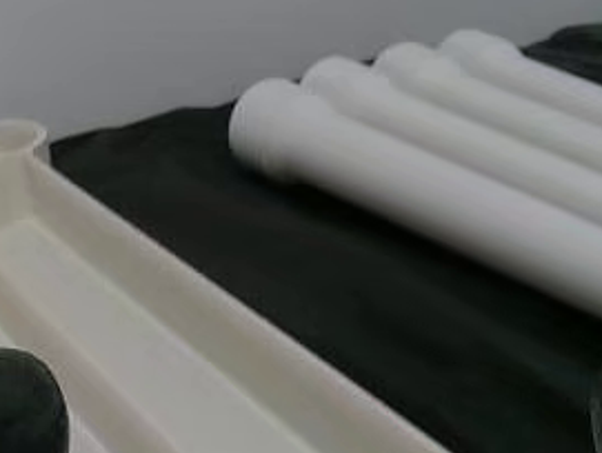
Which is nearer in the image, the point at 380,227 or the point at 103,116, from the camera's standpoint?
the point at 380,227

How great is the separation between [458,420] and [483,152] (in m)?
0.173

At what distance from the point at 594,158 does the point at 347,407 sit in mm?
206

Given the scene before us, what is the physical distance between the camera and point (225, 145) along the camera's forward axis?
476mm

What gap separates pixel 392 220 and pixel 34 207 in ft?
0.509

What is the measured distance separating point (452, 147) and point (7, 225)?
0.200 meters

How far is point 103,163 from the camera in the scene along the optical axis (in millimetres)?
454

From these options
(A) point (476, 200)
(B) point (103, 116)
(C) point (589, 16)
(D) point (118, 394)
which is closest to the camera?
(D) point (118, 394)

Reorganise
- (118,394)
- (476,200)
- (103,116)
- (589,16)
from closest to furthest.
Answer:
(118,394) < (476,200) < (103,116) < (589,16)

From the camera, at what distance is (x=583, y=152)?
16.24 inches

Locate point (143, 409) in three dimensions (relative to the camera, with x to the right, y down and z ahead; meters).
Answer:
(-0.048, 0.056, 0.269)

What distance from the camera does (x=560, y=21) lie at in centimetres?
70.6

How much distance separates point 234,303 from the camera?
30.5cm

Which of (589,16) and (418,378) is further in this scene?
(589,16)

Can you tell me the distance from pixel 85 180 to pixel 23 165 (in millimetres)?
37

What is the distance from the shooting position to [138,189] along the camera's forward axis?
42.7 cm

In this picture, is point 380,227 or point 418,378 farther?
point 380,227

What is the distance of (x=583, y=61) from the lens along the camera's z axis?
2.027 feet

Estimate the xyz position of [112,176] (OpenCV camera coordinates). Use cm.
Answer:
(-9.2, -2.4, 44.0)

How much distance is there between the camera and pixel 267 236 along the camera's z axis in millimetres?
384

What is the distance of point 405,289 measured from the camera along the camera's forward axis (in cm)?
34.4

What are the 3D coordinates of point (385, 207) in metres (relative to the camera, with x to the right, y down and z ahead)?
(0.037, -0.007, 0.398)

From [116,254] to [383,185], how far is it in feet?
0.399
